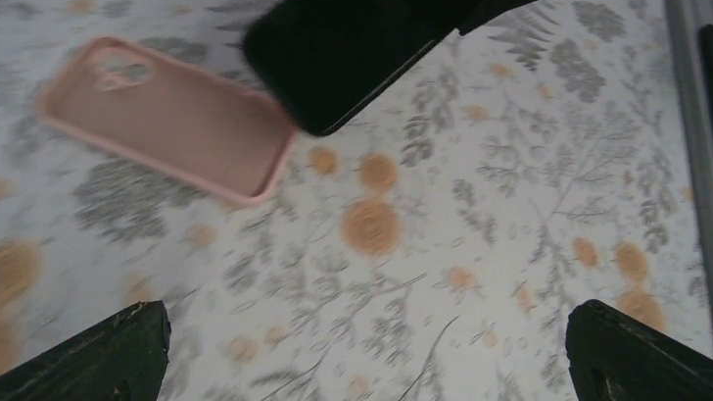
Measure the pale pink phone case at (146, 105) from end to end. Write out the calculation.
True span: about 15.4 cm
Endpoints: (63, 71), (284, 163)
Apparent span = sqrt((284 - 63)^2 + (163 - 71)^2) = 239 px
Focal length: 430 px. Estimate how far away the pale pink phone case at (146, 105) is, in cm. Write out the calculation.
Distance from the camera = focal length * true span / apparent span = 430 * 15.4 / 239 = 27.7 cm
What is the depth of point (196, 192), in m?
0.26
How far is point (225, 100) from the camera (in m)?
0.29
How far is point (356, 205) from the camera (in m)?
0.28
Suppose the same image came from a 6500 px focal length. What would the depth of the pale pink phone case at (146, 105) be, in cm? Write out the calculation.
Distance from the camera = focal length * true span / apparent span = 6500 * 15.4 / 239 = 418.8 cm
